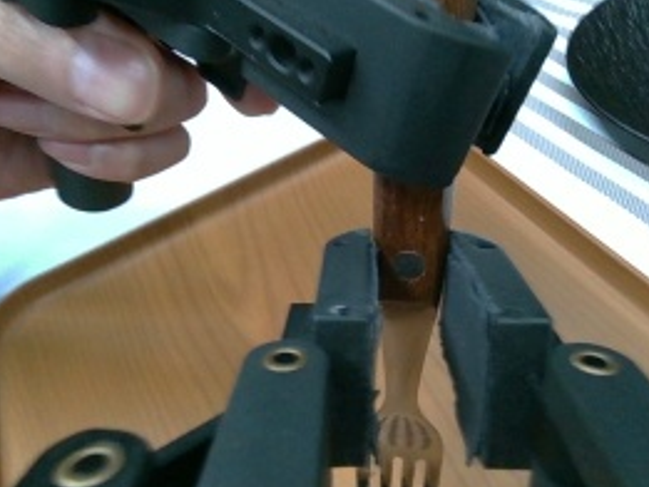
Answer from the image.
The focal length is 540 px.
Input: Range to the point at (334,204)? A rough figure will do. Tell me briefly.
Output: The range from the camera to the point at (334,204) is 12 in.
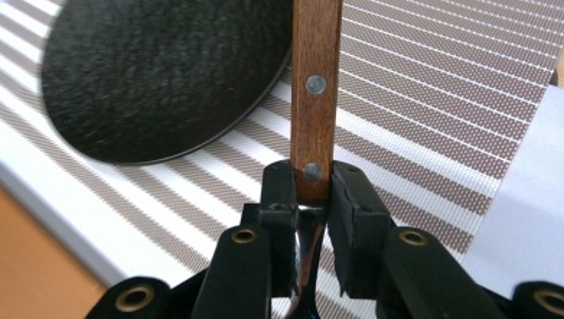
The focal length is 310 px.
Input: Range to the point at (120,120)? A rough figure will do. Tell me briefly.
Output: The range from the camera to the point at (120,120) is 9 in.
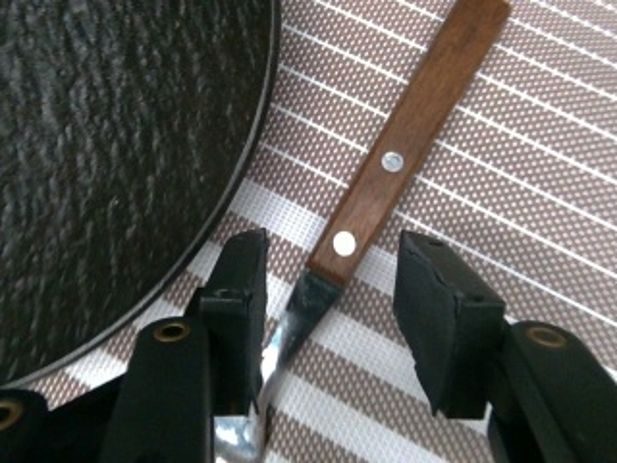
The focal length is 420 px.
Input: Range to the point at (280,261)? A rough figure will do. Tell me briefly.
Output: The range from the camera to the point at (280,261) is 5 in.
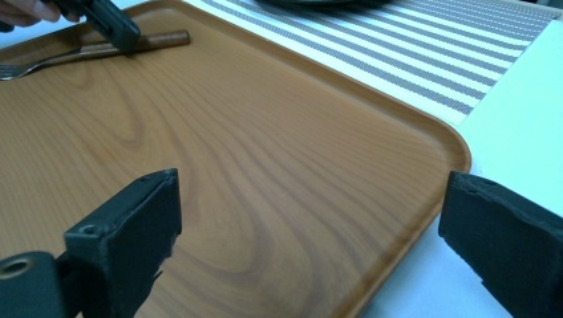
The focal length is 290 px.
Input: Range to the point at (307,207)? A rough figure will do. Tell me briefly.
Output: The range from the camera to the point at (307,207) is 6 in.
